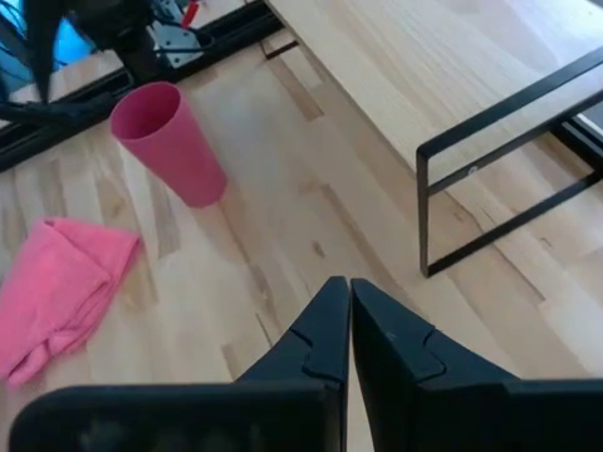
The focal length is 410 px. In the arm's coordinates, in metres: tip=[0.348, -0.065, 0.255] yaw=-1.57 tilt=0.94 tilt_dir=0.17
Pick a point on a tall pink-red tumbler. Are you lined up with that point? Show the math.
Tall pink-red tumbler: at (173, 136)
Where the gripper would land if lowered straight down: (405, 420)
Offset right in the image ≈ -0.185 m
Offset up in the image ≈ 0.234 m
Image right, in the arm's axes = (cos(yaw), sin(yaw)) = (cos(-1.57), sin(-1.57)) = (0.001, -1.000)
Image up, in the arm's axes = (-sin(yaw), cos(yaw)) = (1.000, 0.001)
Move = offset right * image right + offset up * image up = -0.185 * (0.001, -1.000) + 0.234 * (1.000, 0.001) = (0.234, 0.185) m
Target = tip + move = (0.348, -0.065) + (0.234, 0.185) = (0.582, 0.120) m
Distance to move = sqrt(0.234^2 + 0.185^2) = 0.298 m
Lined up (within 0.02 m)? 0.298 >= 0.02, so no
